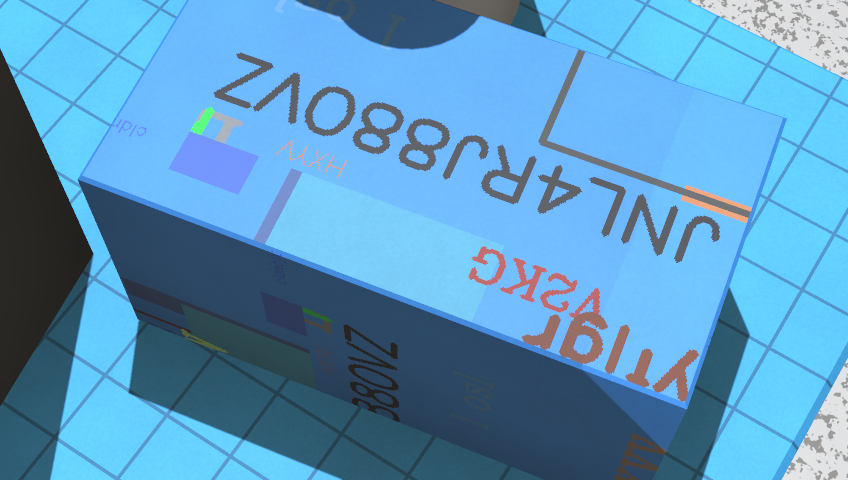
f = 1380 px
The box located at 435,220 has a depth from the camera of two hundred seventy-one millimetres.
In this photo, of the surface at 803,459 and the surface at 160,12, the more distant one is the surface at 803,459.
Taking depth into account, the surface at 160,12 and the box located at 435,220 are one hundred forty-four millimetres apart.
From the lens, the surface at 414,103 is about two hundred eighty-four millimetres away.
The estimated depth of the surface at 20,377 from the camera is three hundred thirty millimetres.
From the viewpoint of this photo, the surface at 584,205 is two hundred seventy-three millimetres away.
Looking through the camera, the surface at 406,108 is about two hundred eighty-three millimetres away.
